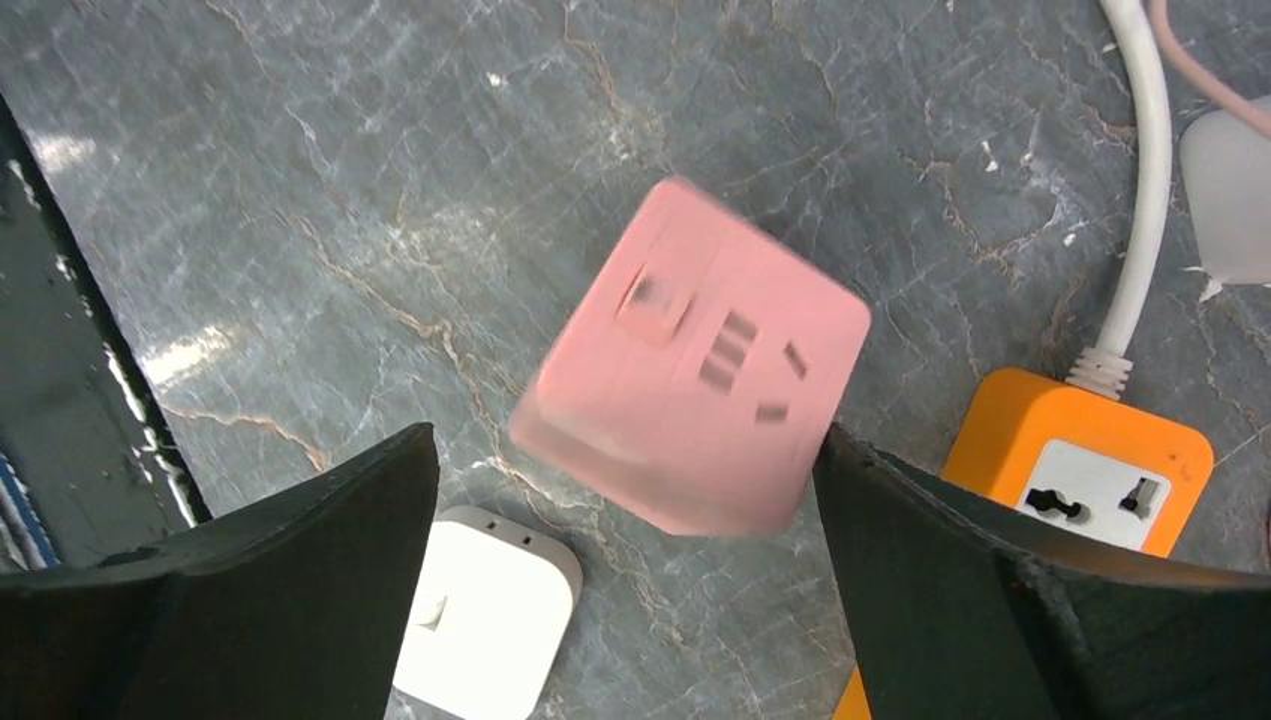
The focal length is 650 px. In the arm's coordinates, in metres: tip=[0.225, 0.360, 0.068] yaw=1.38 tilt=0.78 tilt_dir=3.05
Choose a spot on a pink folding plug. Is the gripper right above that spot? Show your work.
Pink folding plug: pixel (681, 398)
Spot straight below the gripper: (625, 435)
Error right in the picture ≈ 0.013 m
Error up in the picture ≈ 0.013 m
Picture right, in the arm's axes = (cos(yaw), sin(yaw)) = (cos(1.38), sin(1.38)) = (0.190, 0.982)
Picture up, in the arm's axes = (-sin(yaw), cos(yaw)) = (-0.982, 0.190)
Move = error right × picture right + error up × picture up = 0.013 × (0.190, 0.982) + 0.013 × (-0.982, 0.190) = (-0.010, 0.015) m
Goal = tip + move = (0.225, 0.360) + (-0.010, 0.015) = (0.215, 0.375) m
Length of the move = √((-0.010)² + 0.015²) = 0.018 m
Lined up (within 0.02 m)? 0.018 < 0.02, so yes
